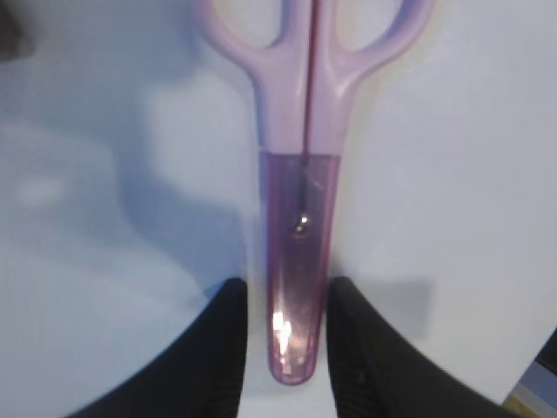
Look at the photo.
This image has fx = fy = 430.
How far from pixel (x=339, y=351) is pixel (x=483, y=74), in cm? 7.6 cm
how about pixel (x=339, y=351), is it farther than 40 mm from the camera yes
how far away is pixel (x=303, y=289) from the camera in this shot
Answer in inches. 4.3 in
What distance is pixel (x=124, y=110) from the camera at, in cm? 10.3 cm
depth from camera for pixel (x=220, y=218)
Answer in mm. 114 mm
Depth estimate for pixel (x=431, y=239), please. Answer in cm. 12.1 cm
